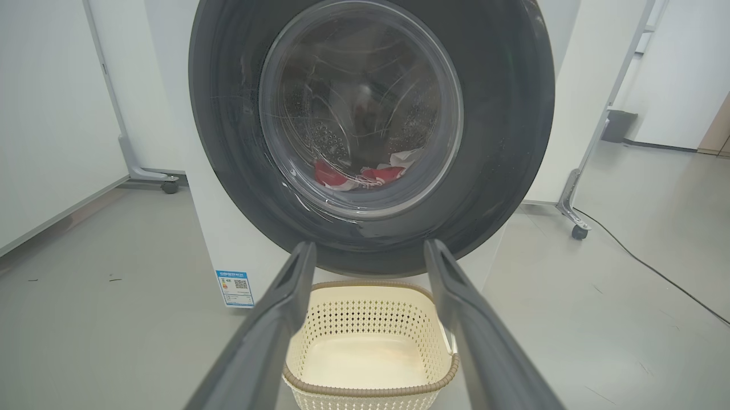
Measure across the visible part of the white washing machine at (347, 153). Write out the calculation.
True size ≈ 50.1 cm
Edges: (181, 153), (543, 153)
Size in the image = 543 − 181 = 362 px
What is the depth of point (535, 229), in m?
1.078
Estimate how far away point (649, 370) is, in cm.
60.2
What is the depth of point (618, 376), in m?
0.589
